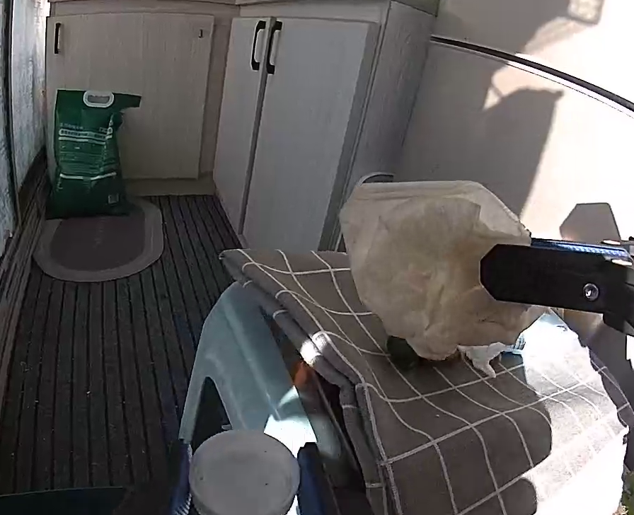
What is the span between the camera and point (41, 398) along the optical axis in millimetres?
641

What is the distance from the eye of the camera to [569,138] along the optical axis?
0.381 meters

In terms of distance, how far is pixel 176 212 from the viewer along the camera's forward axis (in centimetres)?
140.1

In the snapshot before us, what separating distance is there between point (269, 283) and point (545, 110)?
36.0 centimetres

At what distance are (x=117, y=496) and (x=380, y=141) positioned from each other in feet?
1.979

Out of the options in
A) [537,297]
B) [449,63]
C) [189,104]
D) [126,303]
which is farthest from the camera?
[189,104]

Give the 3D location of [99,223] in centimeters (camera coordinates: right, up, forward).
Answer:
(-65.9, 12.5, 122.1)

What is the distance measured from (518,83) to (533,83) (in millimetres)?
23

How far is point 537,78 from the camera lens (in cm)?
40.9

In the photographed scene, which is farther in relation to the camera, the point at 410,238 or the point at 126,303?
the point at 126,303

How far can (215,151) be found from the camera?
1486 millimetres

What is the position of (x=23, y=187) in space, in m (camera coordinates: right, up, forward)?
(-0.857, 0.255, 1.084)

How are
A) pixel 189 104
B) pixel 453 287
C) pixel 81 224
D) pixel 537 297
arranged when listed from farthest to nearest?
pixel 189 104, pixel 81 224, pixel 453 287, pixel 537 297

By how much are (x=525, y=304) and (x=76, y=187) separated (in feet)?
4.409

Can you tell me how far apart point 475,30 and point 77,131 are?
3.795 feet

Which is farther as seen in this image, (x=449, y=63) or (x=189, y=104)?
(x=189, y=104)

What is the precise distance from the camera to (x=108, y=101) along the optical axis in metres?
1.218

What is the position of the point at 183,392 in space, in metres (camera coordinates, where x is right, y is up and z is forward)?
(-0.246, -0.248, 0.752)

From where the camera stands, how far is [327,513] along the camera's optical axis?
81 millimetres

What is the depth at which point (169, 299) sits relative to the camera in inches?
38.58

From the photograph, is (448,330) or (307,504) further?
(448,330)

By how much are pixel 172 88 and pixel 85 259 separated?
2.094ft

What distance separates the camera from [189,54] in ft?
4.151
